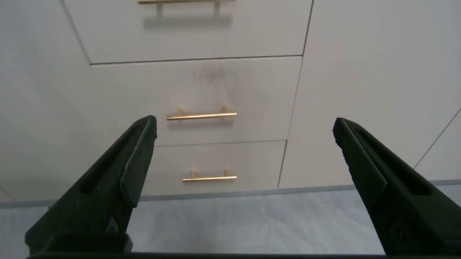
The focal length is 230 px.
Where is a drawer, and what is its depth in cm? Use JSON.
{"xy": [130, 32], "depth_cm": 38.3}
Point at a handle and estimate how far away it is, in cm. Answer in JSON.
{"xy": [227, 177], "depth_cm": 61.6}
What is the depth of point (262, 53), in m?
0.413
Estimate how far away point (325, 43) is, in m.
0.402
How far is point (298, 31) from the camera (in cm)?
38.7
